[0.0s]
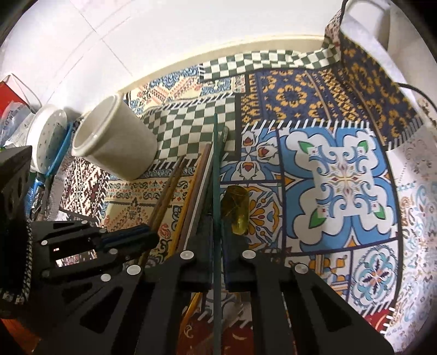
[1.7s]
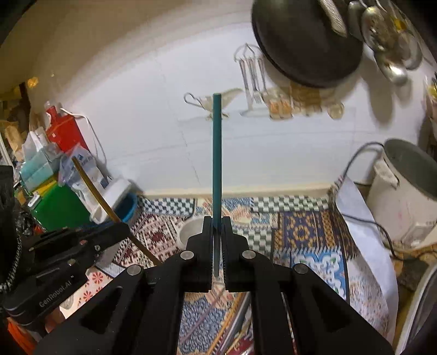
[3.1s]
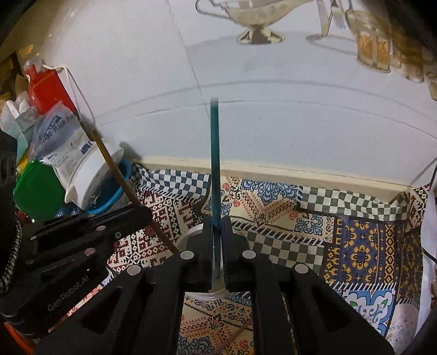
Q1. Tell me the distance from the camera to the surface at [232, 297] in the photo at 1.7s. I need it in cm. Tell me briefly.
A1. Looks like 28.2 centimetres.

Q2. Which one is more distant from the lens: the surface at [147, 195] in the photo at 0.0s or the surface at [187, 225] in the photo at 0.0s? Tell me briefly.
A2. the surface at [147, 195] in the photo at 0.0s

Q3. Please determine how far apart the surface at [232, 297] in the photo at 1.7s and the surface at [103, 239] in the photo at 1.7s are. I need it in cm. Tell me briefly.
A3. That's roughly 28.6 centimetres.

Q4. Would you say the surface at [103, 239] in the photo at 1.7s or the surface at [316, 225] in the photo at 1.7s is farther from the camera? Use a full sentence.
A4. The surface at [316, 225] in the photo at 1.7s is the farther one.

